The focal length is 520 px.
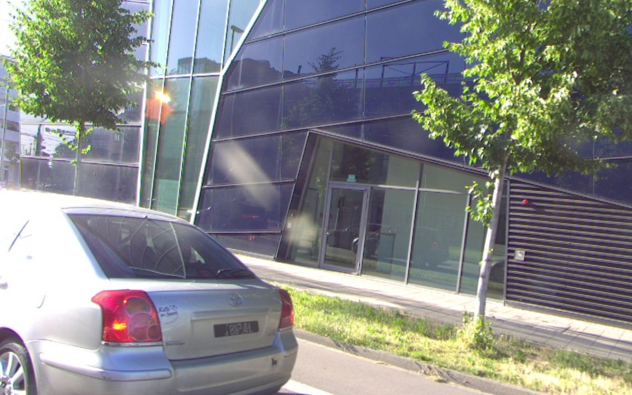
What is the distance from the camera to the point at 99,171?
20093mm

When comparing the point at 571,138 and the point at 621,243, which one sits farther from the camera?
the point at 621,243

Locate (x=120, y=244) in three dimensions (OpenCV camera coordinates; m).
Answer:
(-1.29, 0.30, 3.60)

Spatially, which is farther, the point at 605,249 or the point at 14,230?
the point at 605,249

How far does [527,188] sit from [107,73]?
9631mm

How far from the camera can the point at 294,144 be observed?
1469 centimetres

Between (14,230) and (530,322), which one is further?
(530,322)

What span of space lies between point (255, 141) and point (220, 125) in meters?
1.52

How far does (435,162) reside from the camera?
39.8 feet

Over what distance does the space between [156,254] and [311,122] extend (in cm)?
1117

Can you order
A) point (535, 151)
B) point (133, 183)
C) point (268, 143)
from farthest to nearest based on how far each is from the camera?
point (133, 183) → point (268, 143) → point (535, 151)

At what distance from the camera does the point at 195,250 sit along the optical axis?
4.05m

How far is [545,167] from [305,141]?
8.23 metres

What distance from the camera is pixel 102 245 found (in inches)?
132

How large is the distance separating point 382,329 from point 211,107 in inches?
441

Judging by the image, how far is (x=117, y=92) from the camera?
13.5 meters

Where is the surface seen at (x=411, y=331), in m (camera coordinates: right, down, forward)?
(1.43, 1.92, 7.64)

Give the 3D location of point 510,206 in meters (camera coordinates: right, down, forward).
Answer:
(4.19, 0.17, 10.99)

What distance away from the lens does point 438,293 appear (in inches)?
463

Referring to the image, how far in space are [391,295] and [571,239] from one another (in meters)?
3.82

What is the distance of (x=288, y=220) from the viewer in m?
14.7

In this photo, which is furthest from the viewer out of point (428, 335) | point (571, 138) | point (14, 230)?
point (428, 335)

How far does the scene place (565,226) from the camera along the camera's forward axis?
10.3m
